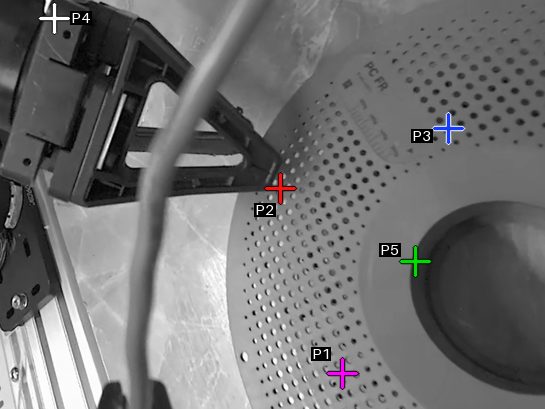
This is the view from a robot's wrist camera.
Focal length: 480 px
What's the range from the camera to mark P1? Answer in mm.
199 mm.
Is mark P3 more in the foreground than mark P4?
No.
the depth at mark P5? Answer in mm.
198 mm.
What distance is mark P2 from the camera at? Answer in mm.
216 mm.
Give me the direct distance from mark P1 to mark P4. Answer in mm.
160 mm.
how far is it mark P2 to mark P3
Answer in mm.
65 mm.
